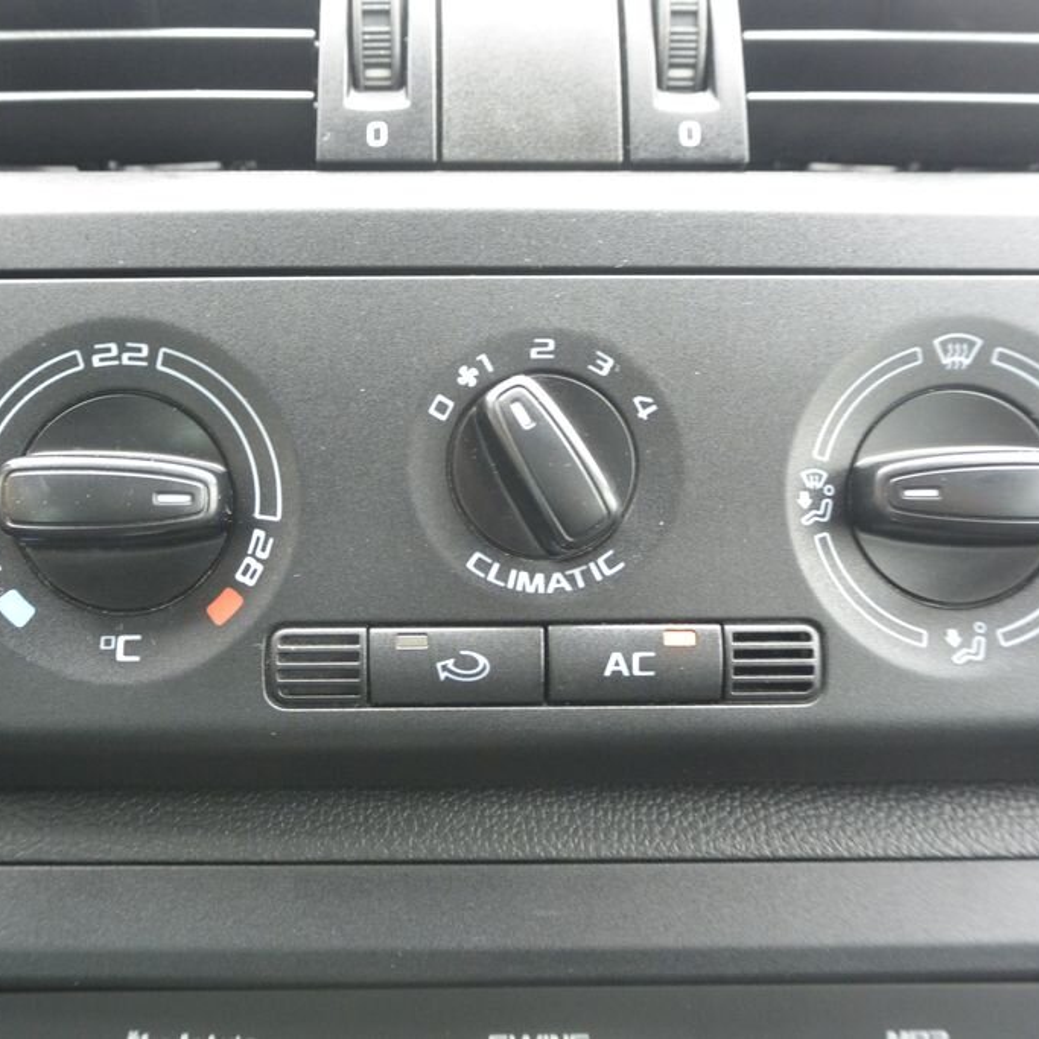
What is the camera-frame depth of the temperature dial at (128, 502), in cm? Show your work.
Edge pixels: (0, 502), (233, 502)
Real size parallel to the image plane ~ 3.6 cm
Size in pixels = 233 - 0 = 233 px
Focal length ~ 1210 px
Depth = focal length * real size / size in pixels = 1210 * 3.6 / 233 = 18.7 cm
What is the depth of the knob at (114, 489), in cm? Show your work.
Edge pixels: (0, 502), (233, 502)
Real size parallel to the image plane ~ 3.6 cm
Size in pixels = 233 - 0 = 233 px
Depth = focal length * real size / size in pixels = 1210 * 3.6 / 233 = 18.7 cm
